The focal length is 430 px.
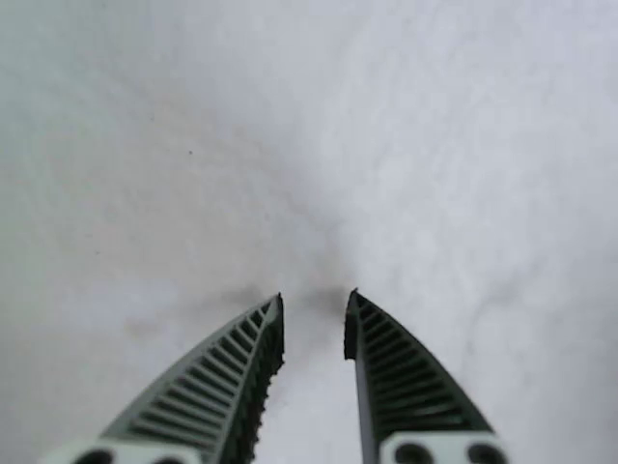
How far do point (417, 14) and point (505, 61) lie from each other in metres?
0.027

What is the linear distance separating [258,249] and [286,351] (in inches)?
1.26

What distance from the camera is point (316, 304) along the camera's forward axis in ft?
0.424

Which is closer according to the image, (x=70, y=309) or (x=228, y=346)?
(x=228, y=346)

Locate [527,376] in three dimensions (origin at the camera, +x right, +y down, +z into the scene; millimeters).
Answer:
(66, 43, 133)

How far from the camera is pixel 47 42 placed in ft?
0.389

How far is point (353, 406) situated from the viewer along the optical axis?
13.4cm

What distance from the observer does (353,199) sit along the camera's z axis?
12.5 cm

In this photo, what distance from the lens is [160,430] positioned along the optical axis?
7.7cm

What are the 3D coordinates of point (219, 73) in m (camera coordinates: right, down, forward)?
(-0.024, -0.044, 0.120)

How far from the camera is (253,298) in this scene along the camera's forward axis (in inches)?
5.07

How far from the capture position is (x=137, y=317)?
129 millimetres

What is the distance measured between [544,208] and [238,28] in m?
0.099

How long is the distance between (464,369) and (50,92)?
14.3 centimetres

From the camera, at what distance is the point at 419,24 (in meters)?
0.119

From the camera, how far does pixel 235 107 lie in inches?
4.78

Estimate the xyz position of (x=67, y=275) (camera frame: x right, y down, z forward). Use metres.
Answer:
(-0.070, 0.012, 0.127)

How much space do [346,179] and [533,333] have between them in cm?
7.3

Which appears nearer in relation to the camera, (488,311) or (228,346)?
(228,346)

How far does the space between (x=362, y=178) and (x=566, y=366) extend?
84mm
